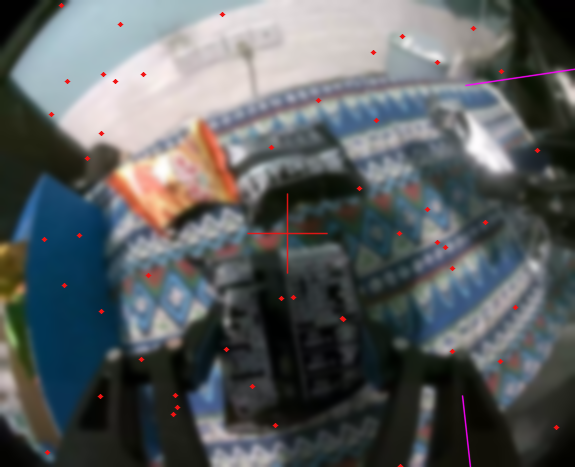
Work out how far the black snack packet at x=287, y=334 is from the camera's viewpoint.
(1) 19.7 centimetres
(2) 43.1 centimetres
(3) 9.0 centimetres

3

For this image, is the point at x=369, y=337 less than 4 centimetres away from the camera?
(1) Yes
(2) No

2

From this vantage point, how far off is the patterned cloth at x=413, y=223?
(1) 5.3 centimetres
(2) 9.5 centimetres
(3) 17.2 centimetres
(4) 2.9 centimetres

3

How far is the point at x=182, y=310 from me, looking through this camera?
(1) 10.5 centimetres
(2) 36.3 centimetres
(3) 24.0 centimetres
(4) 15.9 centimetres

4

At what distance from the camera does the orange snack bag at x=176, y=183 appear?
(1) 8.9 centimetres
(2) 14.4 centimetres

2

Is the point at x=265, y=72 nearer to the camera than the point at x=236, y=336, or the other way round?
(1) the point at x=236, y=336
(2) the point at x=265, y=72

1

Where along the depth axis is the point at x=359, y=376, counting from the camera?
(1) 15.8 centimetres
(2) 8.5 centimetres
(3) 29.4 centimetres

2

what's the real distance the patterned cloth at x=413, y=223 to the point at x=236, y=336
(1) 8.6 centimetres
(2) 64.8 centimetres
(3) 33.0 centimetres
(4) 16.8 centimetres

4

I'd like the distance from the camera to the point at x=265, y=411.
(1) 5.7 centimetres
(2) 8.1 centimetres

2

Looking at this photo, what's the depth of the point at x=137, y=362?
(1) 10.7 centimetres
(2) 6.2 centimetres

2

